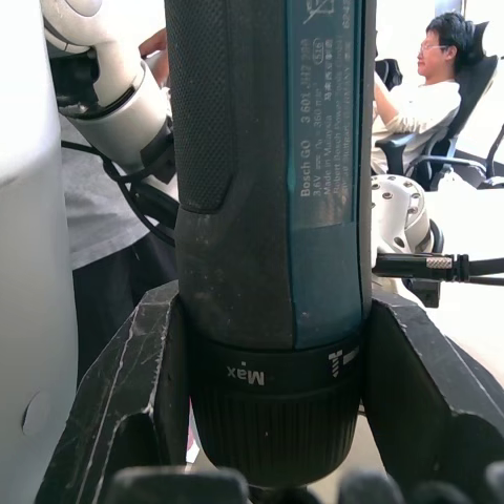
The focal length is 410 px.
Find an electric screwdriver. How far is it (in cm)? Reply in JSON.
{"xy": [273, 74], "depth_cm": 6.2}
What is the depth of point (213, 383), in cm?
8.0
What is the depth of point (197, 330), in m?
0.08
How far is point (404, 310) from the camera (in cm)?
7.6
